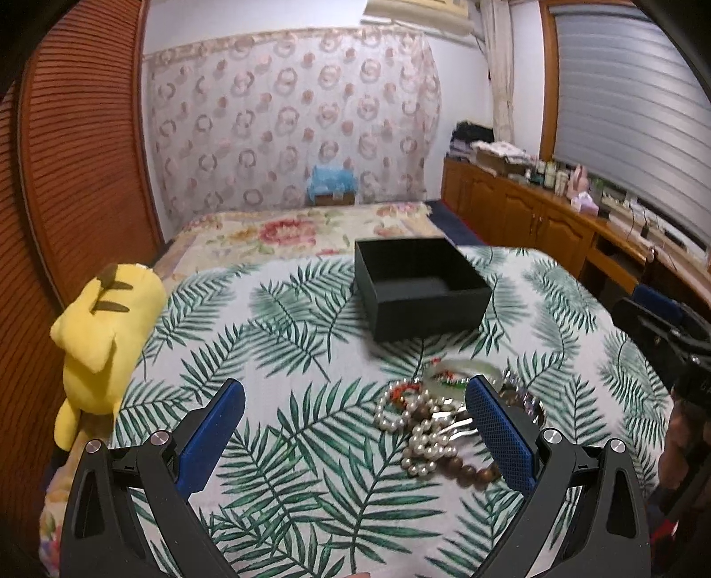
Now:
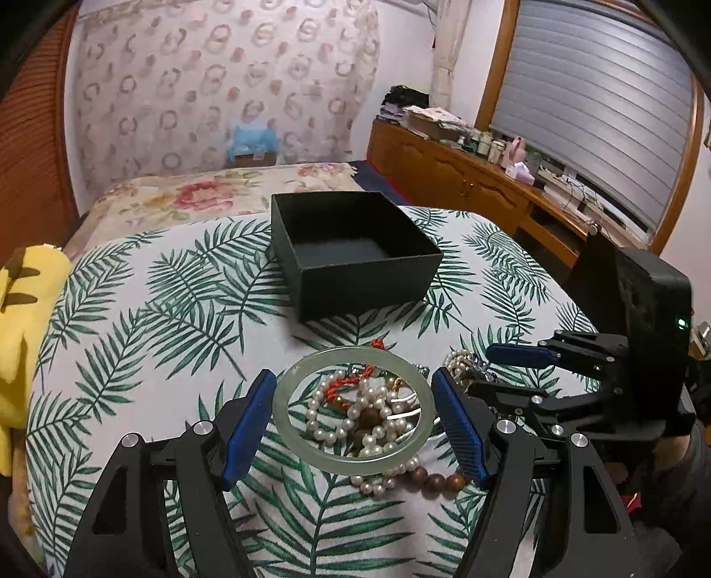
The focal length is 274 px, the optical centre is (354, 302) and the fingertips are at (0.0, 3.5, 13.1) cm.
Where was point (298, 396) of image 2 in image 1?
[370, 396]
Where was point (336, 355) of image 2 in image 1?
[402, 368]
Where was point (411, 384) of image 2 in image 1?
[461, 394]
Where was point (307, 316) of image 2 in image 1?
[382, 338]
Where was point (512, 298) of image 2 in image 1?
[561, 327]
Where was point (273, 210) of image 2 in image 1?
[356, 254]
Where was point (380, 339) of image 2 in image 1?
[439, 358]
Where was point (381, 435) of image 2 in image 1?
[427, 428]
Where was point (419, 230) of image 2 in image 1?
[476, 271]
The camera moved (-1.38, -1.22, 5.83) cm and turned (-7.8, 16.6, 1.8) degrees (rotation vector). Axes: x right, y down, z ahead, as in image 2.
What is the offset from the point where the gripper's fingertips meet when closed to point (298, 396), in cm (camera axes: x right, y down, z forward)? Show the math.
Same point in image 1: (370, 396)
Lens distortion: small
With the camera's turn undone = (370, 396) rotated by (7.8, -16.6, -1.8) degrees = (293, 358)
Shift in y = 358 − 396 = -38 px
Pixels from centre = 358 − 302 = 56 px
Depth = (focal length × move down − pixels from centre × move ahead) / shift = (274 × (-1.22) − 56 × 5.83) / (-38) = (-334.28 − 326.48) / (-38) = -660.76 / (-38) = 17.4 cm
Right of the camera ≈ -3.8 cm
Down from the camera ≈ 6.3 cm
From the fingertips = (right, down, depth) − fingertips = (-3.8, 6.3, 17.4) − (0.0, 3.5, 13.1) = (-3.8, 2.8, 4.3) cm
Is that point where the fingertips would close? no
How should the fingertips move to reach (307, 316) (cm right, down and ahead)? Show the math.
Same point in image 1: (382, 338)
Lens distortion: small
With the camera's turn undone = (382, 338) rotated by (7.8, -16.6, -1.8) degrees = (302, 301)
Shift in y = 301 − 316 = -15 px
Pixels from centre = 301 − 302 = -1 px
Depth = (focal length × move down − pixels from centre × move ahead) / shift = (274 × (-1.22) − (-1) × 5.83) / (-15) = (-334.28 − (-5.83)) / (-15) = -328.45 / (-15) = 21.9 cm
Right of the camera = (x − centre x) × depth / focal length = (307 − 354) × 21.9 / 274 = -3.8 cm
Down from the camera = (y − centre y) × depth / focal length = (316 − 302) × 21.9 / 274 = 1.1 cm
From the fingertips = (right, down, depth) − fingertips = (-3.8, 1.1, 21.9) − (0.0, 3.5, 13.1) = (-3.8, -2.4, 8.8) cm
Is that point where the fingertips would close? no
